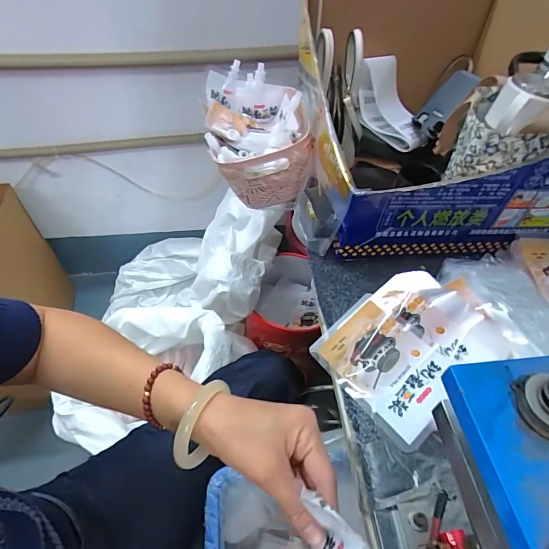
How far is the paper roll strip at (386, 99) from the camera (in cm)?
70.7
